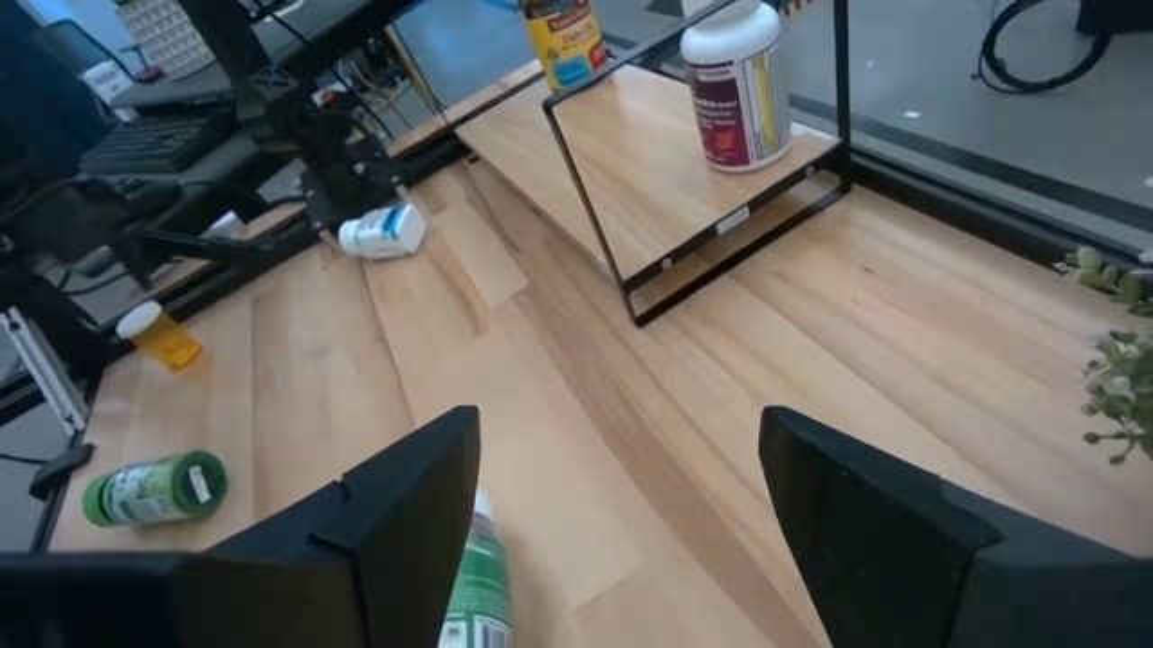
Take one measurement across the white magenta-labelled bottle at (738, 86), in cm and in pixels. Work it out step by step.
Physical size ≈ 6.1 cm
Edges: (692, 91), (784, 82)
Size in pixels = sqrt((784 - 692)^2 + (91 - 82)^2) = 92 px
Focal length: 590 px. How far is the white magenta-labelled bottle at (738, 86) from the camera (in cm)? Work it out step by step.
Depth = focal length * physical size / size in pixels = 590 * 6.1 / 92 = 39.1 cm
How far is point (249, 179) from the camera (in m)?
0.871
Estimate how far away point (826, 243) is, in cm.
42.3
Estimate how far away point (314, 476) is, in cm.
44.2
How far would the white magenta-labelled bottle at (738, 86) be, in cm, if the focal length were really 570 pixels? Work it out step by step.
Depth = focal length * physical size / size in pixels = 570 * 6.1 / 92 = 37.8 cm
